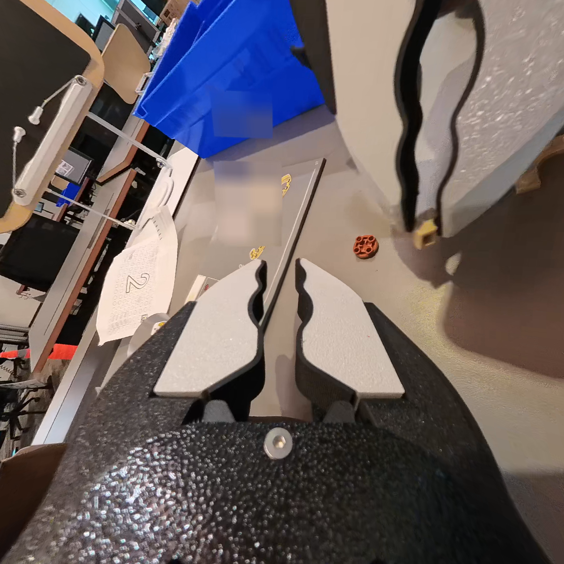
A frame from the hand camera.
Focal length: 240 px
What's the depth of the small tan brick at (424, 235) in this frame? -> 10 cm.
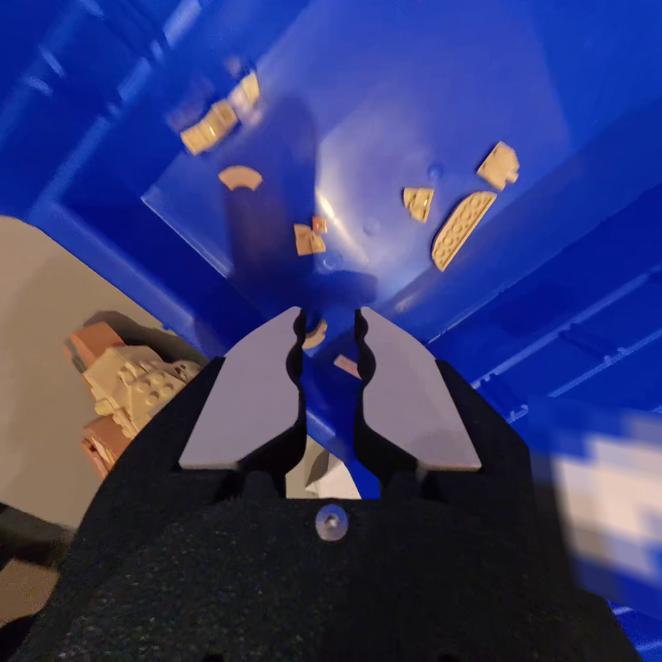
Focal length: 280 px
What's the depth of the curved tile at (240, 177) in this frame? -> 14 cm.
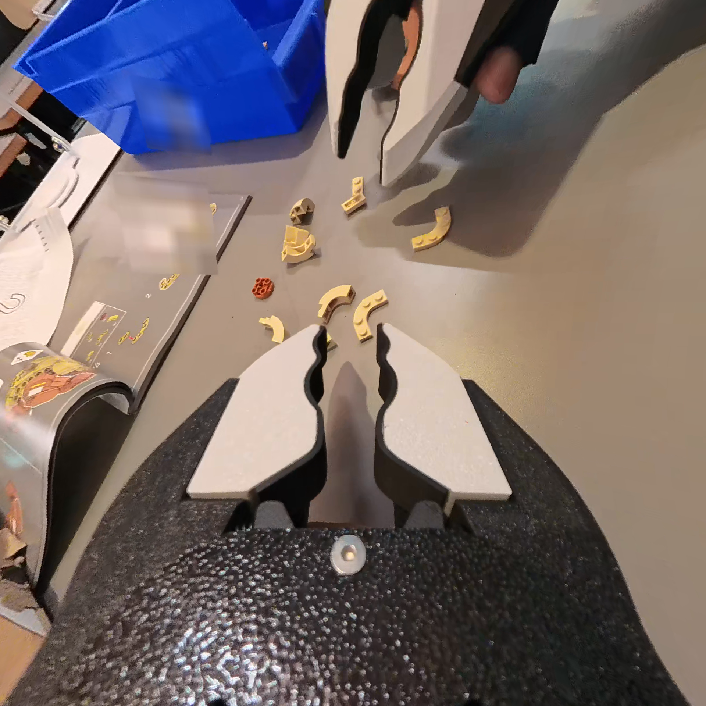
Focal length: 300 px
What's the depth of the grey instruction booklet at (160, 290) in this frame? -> 25 cm.
